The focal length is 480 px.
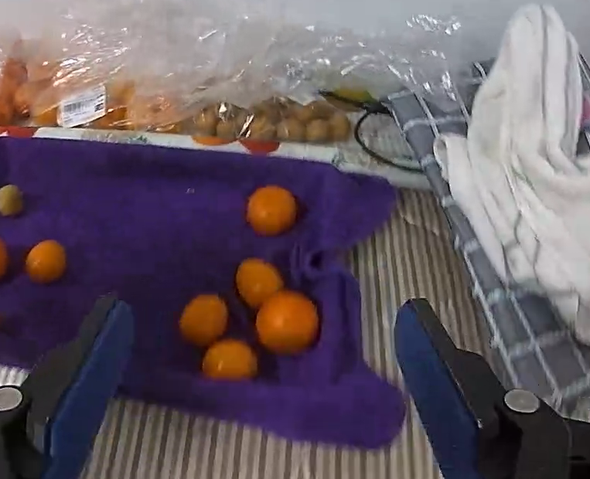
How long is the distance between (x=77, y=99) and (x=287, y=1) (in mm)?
241

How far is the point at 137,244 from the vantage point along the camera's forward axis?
37.5cm

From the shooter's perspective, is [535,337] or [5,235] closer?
[535,337]

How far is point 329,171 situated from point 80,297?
0.743 feet

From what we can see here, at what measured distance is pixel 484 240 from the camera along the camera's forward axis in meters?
0.339

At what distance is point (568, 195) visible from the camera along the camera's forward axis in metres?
0.301

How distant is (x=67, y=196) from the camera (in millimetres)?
399

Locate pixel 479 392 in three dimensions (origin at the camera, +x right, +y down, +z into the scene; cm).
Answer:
(3.5, 3.0, 8.2)

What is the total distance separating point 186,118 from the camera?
1.473 feet

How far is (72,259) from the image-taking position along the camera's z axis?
359 millimetres

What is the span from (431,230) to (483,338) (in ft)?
0.366

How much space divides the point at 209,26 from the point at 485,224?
0.315 m

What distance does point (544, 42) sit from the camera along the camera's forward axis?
31.7cm

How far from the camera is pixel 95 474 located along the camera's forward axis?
0.260m

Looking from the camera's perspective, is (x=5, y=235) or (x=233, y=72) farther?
(x=233, y=72)

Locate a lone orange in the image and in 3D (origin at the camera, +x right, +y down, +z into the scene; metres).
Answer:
(271,209), at (-0.018, -0.023, 0.376)

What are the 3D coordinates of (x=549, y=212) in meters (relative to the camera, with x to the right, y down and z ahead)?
(0.186, -0.015, 0.313)

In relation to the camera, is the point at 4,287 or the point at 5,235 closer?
the point at 4,287
